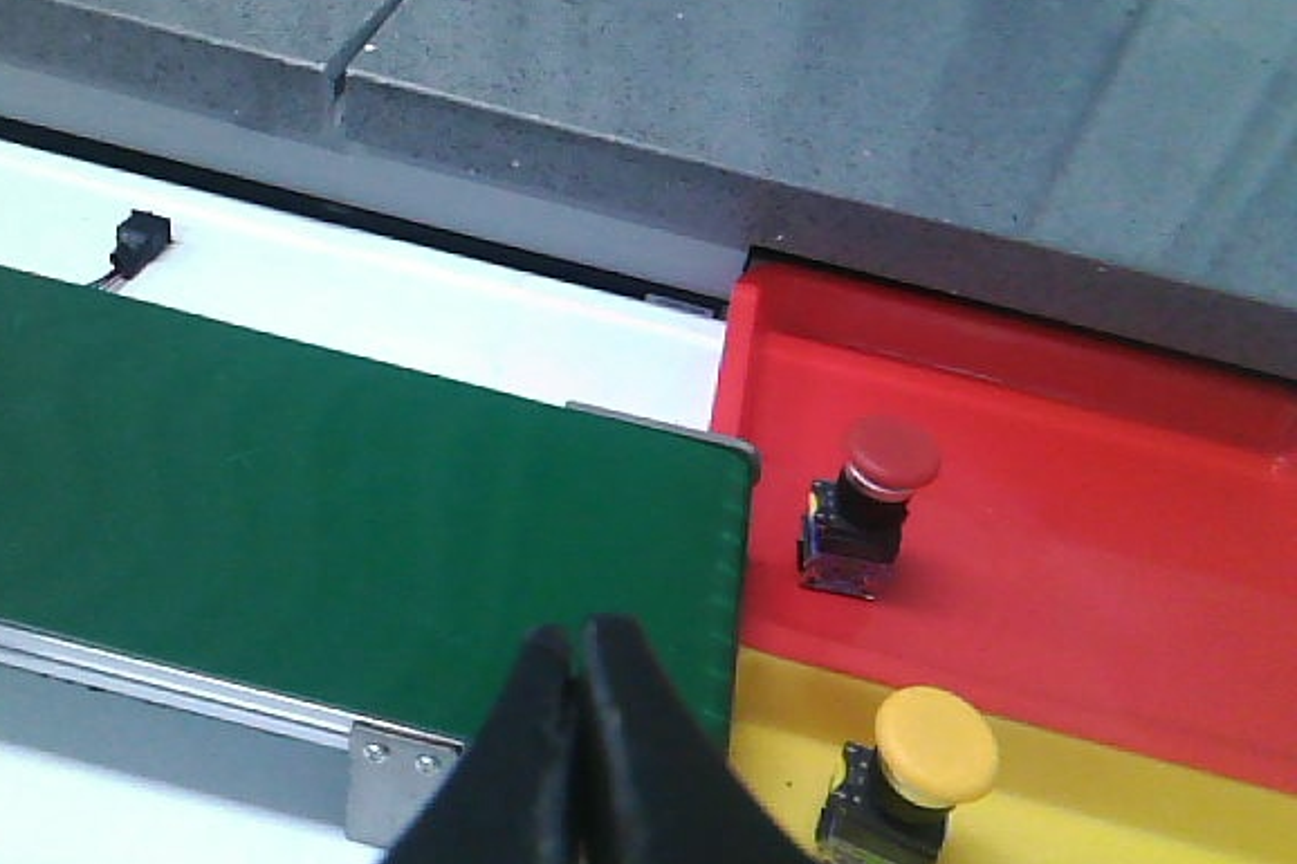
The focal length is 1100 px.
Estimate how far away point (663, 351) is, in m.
0.58
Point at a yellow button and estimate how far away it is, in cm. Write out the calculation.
Pixel: (934, 741)
Edges: (878, 747), (997, 747)
Size in the image = 997 - 878 = 119 px
Actual size ~ 3.6 cm
Distance from the camera = focal length * actual size / size in the image = 1100 * 3.6 / 119 = 33.3 cm
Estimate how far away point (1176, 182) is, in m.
0.60
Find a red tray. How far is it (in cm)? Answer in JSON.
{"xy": [1096, 584], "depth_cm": 49.9}
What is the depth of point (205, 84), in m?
0.56
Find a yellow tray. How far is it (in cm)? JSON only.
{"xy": [1105, 858], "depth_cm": 40.0}
